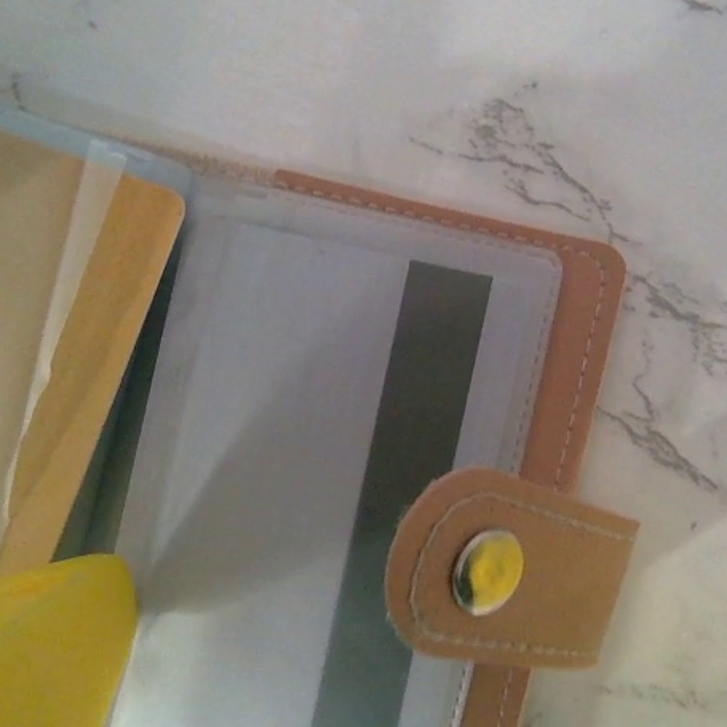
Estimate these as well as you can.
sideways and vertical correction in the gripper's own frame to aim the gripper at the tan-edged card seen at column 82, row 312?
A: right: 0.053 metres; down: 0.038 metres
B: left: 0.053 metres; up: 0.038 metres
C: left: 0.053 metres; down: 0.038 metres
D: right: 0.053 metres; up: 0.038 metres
B: left: 0.053 metres; up: 0.038 metres
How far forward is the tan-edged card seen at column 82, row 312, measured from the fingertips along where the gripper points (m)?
0.015 metres
